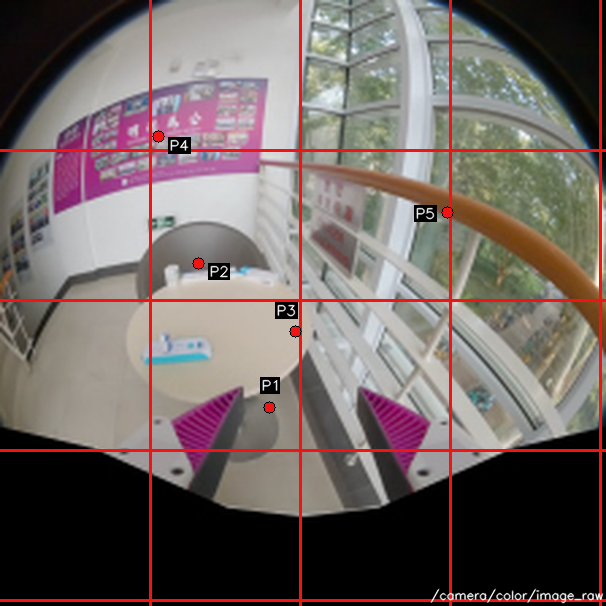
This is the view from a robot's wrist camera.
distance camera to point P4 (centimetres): 162.5
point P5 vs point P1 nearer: point P5
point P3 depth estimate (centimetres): 67.4
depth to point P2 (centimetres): 137.0
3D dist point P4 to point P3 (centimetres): 254.2
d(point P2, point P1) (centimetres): 96.3
